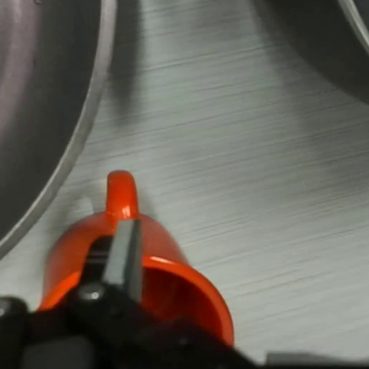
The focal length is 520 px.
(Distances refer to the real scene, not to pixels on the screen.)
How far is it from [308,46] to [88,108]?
0.104 meters

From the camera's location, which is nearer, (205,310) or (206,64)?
(205,310)

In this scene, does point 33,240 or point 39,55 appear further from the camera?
point 33,240

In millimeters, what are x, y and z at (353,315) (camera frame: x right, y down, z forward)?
(110, 86, 341)

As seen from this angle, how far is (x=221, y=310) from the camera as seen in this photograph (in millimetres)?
225

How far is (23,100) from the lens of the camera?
257 mm

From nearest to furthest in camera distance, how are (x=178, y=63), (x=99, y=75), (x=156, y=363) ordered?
1. (x=156, y=363)
2. (x=99, y=75)
3. (x=178, y=63)

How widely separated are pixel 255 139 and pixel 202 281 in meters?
0.106

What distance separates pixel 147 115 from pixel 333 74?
0.324 ft

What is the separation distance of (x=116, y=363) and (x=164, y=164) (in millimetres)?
193

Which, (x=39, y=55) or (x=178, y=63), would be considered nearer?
(x=39, y=55)

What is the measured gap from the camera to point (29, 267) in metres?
0.290

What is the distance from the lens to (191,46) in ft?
0.903

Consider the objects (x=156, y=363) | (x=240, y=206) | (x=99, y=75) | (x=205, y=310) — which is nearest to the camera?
(x=156, y=363)

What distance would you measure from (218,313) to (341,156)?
13.5 cm

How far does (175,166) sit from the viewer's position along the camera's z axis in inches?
11.47

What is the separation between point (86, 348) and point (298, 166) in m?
0.218

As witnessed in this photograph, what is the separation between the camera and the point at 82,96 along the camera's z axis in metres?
0.221

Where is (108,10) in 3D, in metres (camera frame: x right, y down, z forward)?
(-0.030, -0.070, 0.209)

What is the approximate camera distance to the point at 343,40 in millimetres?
188

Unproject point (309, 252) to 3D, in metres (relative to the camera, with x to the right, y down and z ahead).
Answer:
(0.077, 0.042, 0.323)

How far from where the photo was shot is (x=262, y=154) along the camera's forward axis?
0.300m

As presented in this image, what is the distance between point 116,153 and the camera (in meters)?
0.283
